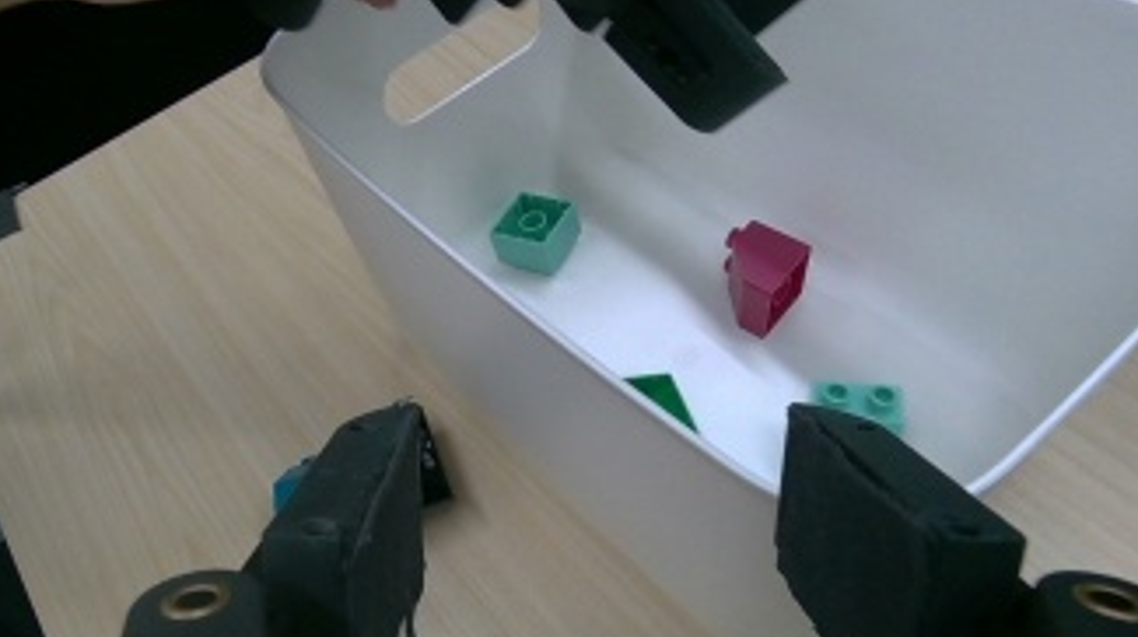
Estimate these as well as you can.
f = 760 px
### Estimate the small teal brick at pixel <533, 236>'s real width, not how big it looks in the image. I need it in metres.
A gripper closing on the small teal brick at pixel <533, 236> needs an opening of about 0.037 m.

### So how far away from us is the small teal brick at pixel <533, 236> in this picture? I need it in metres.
The camera sees the small teal brick at pixel <533, 236> at a depth of 0.367 m.

